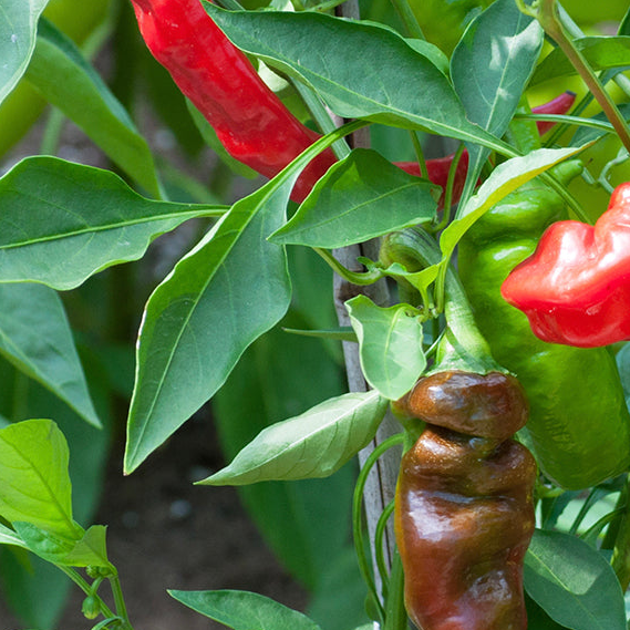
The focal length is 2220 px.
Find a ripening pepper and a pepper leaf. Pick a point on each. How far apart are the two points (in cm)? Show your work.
Ripening pepper: pixel (544, 369), depth ≈ 69.4 cm
Pepper leaf: pixel (50, 225), depth ≈ 69.7 cm
Difference in the image plane ≈ 16.1 cm
Depth difference = 69.7 - 69.4 = 0.3 cm
Distance = √(difference in the image plane² + depth difference²) = √(16.1² + 0.3²) = 16.1 cm
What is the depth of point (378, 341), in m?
0.657
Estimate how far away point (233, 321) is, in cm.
68.2
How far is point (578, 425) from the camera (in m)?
0.705
